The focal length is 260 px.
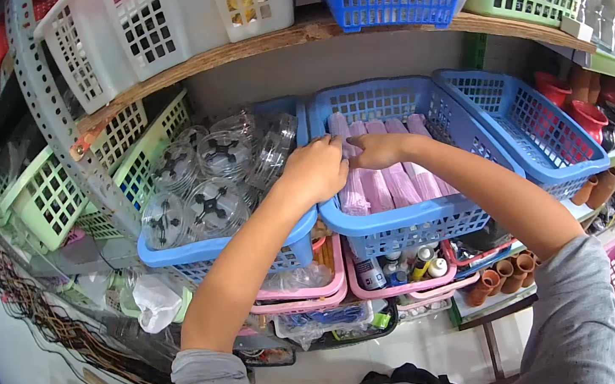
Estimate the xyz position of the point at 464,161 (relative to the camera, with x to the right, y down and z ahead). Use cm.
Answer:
(16.4, -3.4, 23.6)

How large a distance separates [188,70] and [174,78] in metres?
0.023

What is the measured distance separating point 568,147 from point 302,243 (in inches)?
25.75

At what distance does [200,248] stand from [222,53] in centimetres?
24.0

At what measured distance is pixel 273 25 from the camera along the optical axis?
0.214 meters

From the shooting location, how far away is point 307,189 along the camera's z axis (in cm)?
28.4

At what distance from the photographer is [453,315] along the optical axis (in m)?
1.074

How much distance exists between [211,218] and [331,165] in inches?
7.11

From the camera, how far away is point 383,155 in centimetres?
31.3

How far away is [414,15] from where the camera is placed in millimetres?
163

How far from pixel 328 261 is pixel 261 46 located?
0.569 meters

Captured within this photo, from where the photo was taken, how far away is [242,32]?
0.708ft

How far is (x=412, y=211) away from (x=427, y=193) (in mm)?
156

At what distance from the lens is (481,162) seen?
22.4 cm

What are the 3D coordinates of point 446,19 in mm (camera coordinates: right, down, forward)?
(111, -151, 162)

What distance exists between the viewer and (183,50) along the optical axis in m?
0.221

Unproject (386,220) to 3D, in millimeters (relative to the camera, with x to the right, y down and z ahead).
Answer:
(93, 34, 298)

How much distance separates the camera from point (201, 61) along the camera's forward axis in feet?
0.767
